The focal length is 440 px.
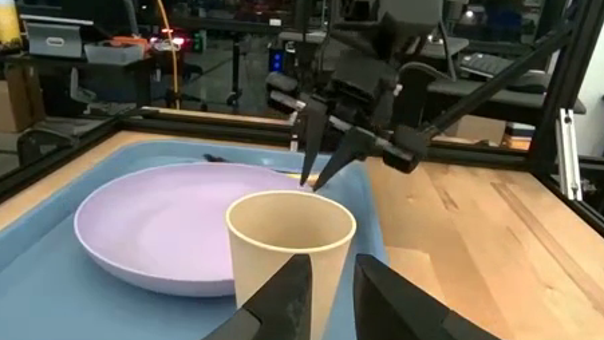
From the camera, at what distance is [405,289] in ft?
0.266

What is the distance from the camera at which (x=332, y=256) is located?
0.257 metres

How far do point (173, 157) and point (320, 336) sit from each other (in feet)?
1.519

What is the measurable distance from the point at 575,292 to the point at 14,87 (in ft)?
16.691

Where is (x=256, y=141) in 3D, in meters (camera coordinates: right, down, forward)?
(-0.086, -0.053, 0.817)

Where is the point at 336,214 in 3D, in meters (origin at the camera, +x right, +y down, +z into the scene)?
(0.024, 0.031, 0.302)

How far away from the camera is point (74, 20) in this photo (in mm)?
2213

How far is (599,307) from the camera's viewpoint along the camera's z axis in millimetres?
409

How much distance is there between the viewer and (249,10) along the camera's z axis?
144.27 inches

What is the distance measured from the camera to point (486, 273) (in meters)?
0.447

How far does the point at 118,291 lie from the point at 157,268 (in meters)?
0.043

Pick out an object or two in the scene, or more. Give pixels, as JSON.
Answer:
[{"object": "cup", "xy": [289, 255]}]

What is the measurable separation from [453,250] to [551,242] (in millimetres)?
141

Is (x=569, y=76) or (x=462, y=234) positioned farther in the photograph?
(x=569, y=76)

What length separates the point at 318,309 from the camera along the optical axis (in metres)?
0.274

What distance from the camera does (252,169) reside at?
1.871 feet

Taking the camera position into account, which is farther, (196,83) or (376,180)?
(196,83)

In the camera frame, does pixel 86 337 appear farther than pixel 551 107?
No
